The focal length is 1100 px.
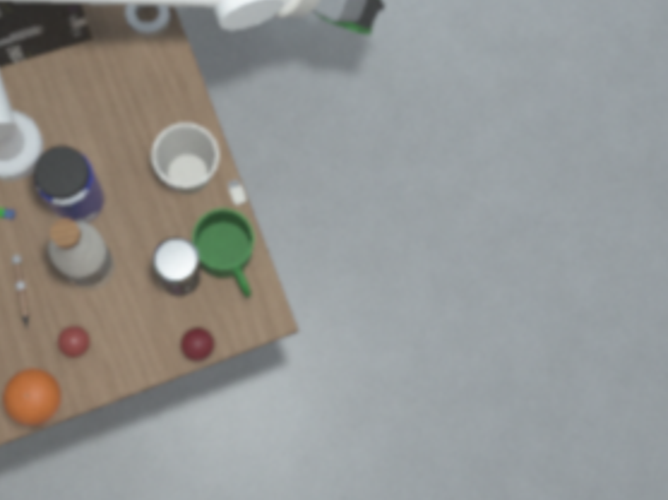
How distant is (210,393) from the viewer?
200.4 centimetres

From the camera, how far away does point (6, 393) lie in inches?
50.68

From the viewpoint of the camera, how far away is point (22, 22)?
4.251ft

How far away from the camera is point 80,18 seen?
4.399 ft

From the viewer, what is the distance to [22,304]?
4.415 feet
